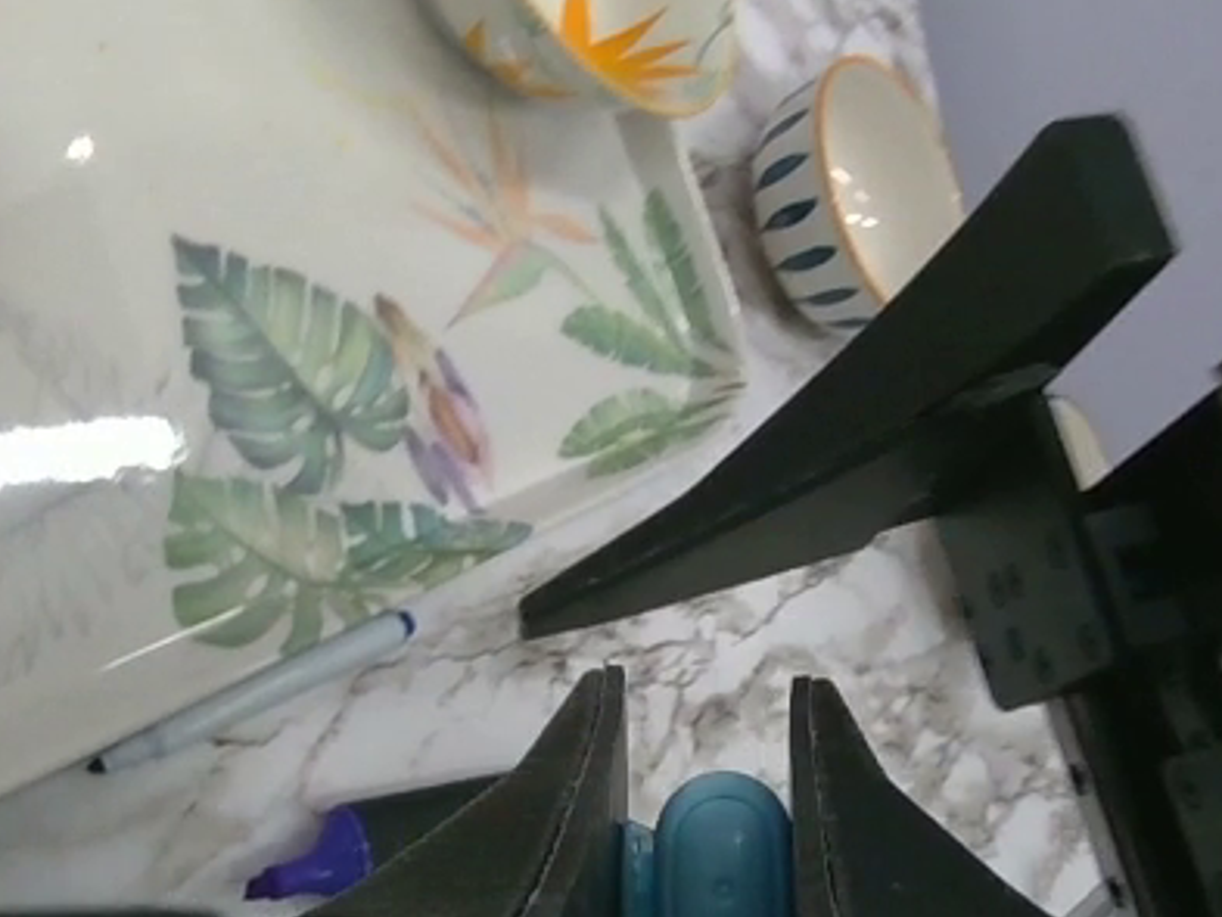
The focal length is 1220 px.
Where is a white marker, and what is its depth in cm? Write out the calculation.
Pixel: (368, 645)
Opposite edges: (89, 770), (414, 622)
Span in pixels = √((414 - 89)² + (770 - 622)²) = 357 px
Real span ≈ 8.2 cm
Distance from the camera = focal length × real span / span in pixels = 1220 × 8.2 / 357 = 28.0 cm
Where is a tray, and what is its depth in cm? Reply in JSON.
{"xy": [324, 312], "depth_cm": 30.5}
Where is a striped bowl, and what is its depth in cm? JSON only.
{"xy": [850, 169], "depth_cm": 47.0}
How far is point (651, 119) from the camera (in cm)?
41.8
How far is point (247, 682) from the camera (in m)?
0.275
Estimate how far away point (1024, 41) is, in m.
0.671
